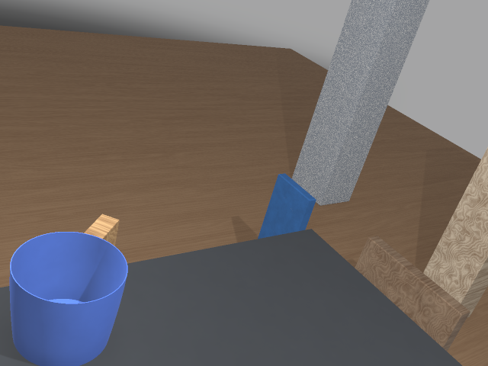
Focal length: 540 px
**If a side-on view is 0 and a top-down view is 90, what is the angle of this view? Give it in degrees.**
27°

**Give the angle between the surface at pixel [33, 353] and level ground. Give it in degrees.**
84°

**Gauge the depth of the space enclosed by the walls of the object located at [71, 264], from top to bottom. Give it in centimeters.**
15.4 cm

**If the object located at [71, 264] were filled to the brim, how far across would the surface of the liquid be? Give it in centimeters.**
19.0 cm

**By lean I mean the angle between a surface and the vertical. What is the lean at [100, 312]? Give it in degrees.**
3°

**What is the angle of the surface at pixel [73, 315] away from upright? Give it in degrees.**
2°

